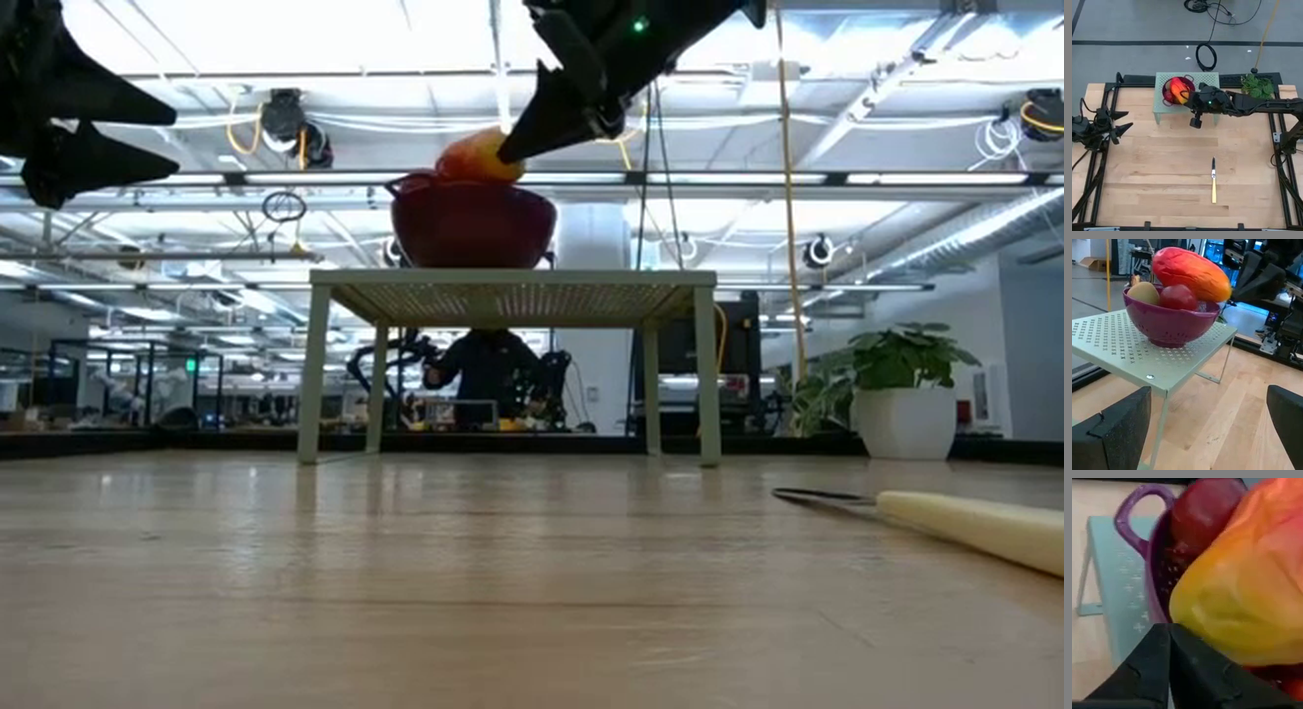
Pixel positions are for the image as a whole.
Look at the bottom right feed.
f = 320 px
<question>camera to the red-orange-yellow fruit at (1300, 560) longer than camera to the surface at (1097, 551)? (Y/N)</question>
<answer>N.</answer>
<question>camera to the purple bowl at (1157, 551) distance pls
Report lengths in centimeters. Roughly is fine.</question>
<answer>16 cm.</answer>
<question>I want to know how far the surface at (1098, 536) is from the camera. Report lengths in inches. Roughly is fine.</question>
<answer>10 in.</answer>
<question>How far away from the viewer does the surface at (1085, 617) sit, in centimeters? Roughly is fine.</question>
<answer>36 cm.</answer>
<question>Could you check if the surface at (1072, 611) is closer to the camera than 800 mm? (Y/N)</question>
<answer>Y.</answer>
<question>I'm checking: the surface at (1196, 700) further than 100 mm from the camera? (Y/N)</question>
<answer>N.</answer>
